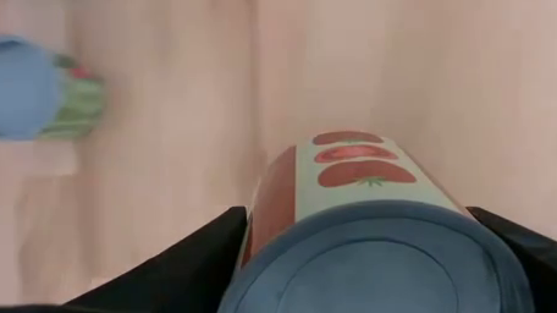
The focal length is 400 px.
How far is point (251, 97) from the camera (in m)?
0.30
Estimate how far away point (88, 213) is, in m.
0.29
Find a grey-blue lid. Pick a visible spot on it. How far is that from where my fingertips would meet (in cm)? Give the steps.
Where the fingertips would meet: pixel (361, 221), depth ≈ 10.9 cm
Grey-blue lid: pixel (384, 290), depth ≈ 7.4 cm
Forward = object depth - fingertip depth = 7.4 - 10.9 = -3.5 cm
Right of the fingertips ≈ 0.1 cm
Down from the fingertips ≈ 0.7 cm
Total distance = √(forward² + right² + down²) = √((-3.5)² + 0.1² + 0.7²) = 3.6 cm
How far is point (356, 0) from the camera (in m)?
0.16
